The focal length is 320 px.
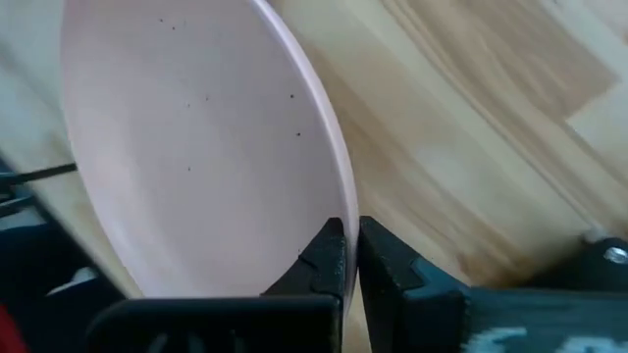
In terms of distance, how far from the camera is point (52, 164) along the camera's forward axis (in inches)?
14.00

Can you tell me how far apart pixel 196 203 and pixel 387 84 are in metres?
0.148

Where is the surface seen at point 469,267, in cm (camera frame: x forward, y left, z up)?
(23.6, -11.1, -6.8)

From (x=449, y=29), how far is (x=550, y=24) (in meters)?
0.056

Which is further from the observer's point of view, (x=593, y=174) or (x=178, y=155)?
(x=593, y=174)

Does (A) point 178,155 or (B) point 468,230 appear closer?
(A) point 178,155

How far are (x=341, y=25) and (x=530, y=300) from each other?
0.731 feet

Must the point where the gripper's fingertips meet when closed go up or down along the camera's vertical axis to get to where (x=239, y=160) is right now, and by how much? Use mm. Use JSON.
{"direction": "up", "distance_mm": 26}

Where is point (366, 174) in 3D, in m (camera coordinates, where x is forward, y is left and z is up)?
(0.243, -0.035, 0.002)

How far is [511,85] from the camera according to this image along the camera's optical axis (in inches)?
7.84

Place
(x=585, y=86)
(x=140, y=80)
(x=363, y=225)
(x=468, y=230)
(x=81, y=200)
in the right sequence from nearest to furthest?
(x=363, y=225) < (x=140, y=80) < (x=585, y=86) < (x=468, y=230) < (x=81, y=200)

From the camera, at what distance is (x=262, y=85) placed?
11.9 cm

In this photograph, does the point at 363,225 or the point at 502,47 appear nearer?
the point at 363,225

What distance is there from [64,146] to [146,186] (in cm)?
24.7

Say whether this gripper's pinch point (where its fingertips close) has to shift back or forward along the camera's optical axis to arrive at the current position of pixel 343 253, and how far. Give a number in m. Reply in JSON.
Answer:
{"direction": "back", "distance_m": 0.031}

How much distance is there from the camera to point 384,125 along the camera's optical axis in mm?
231

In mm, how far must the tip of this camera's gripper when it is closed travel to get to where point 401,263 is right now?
39

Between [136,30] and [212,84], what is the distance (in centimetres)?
4.6

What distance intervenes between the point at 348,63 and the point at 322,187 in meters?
0.144

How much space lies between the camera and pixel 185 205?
0.169 meters

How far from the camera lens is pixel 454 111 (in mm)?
214

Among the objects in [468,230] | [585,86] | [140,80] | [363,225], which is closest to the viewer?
[363,225]

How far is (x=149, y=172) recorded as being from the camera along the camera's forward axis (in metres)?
0.174

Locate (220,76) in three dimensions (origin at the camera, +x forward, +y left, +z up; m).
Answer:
(0.131, 0.042, 0.042)

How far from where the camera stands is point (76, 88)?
0.164 m

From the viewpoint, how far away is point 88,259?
1.244 ft

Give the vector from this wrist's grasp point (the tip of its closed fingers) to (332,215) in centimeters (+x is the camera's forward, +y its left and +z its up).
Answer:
(0.3, 0.7, 0.5)
